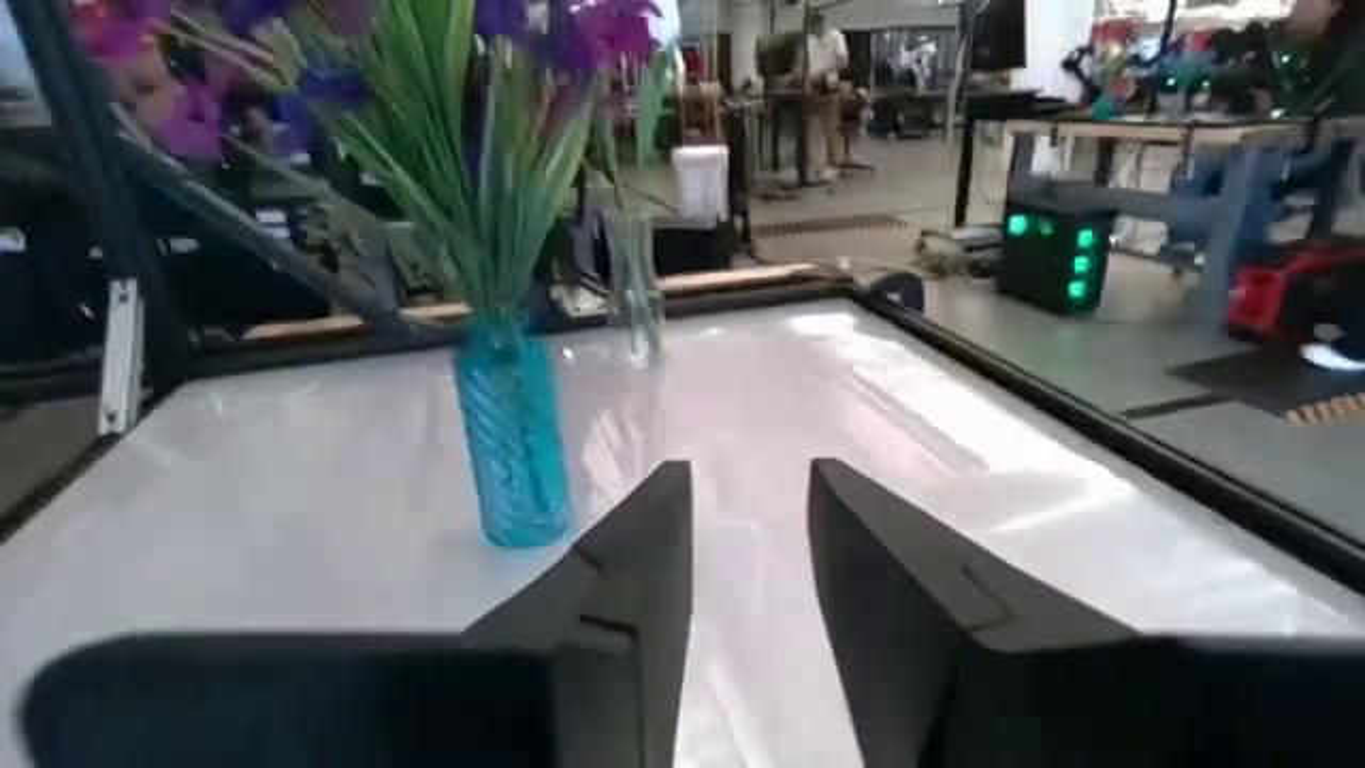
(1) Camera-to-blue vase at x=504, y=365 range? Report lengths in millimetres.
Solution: 372
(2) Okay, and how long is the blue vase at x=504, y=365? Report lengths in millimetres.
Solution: 128
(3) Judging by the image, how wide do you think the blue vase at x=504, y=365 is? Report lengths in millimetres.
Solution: 51
